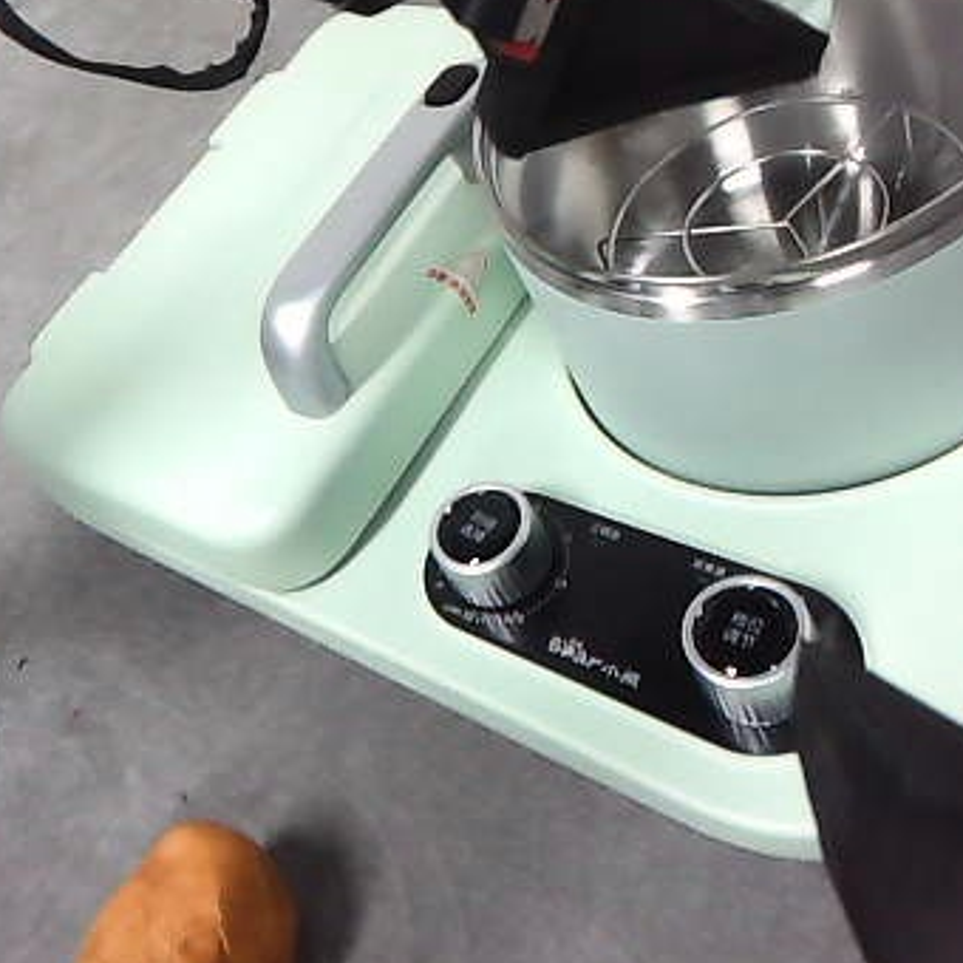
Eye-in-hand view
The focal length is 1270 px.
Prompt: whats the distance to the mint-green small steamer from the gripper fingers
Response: approximately 22 centimeters

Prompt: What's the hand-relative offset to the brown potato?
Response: left: 6 centimeters; down: 21 centimeters; forward: 17 centimeters

